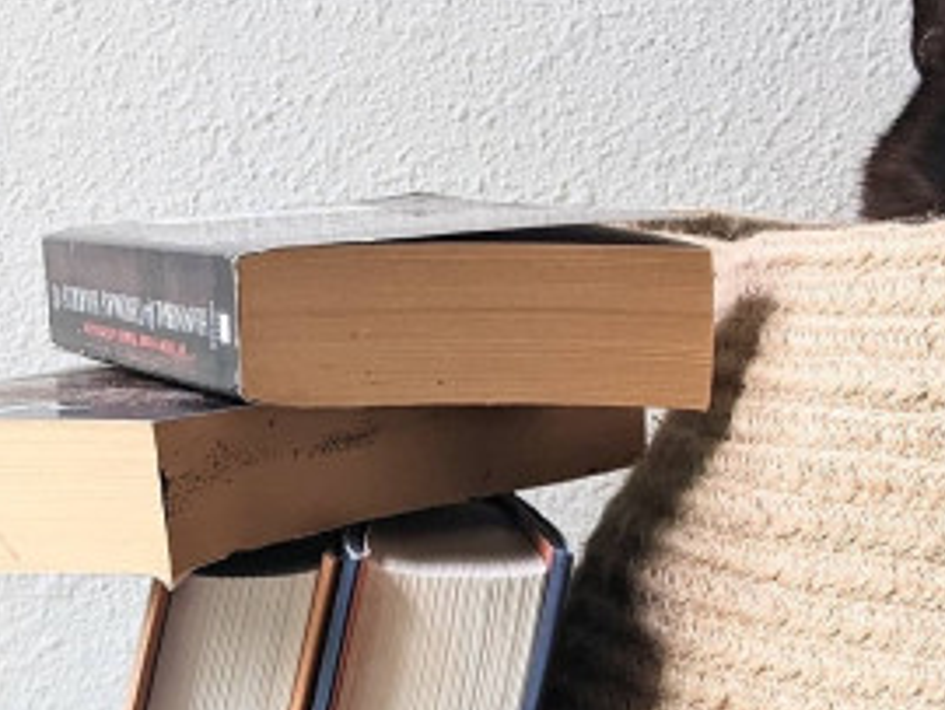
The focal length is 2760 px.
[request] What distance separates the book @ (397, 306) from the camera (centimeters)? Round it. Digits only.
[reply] 59
